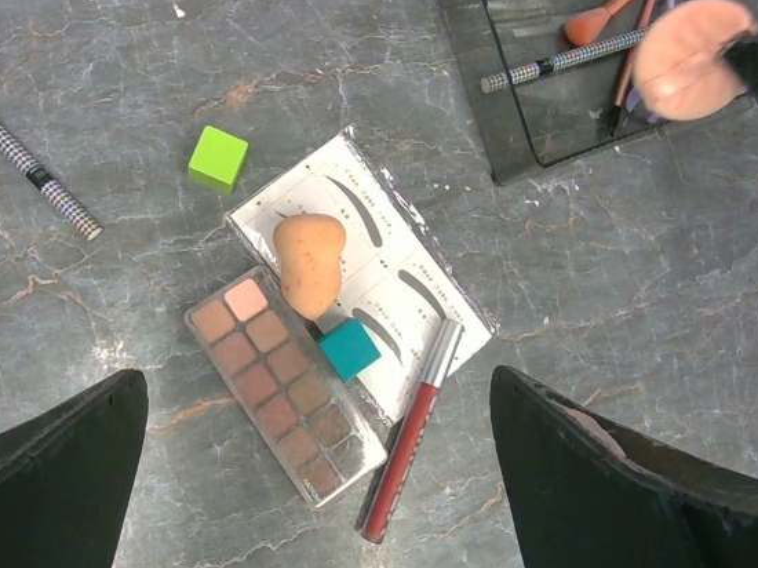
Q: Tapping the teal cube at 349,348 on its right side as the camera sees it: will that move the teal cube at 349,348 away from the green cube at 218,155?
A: No.
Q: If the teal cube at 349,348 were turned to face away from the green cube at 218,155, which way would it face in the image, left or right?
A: Right.
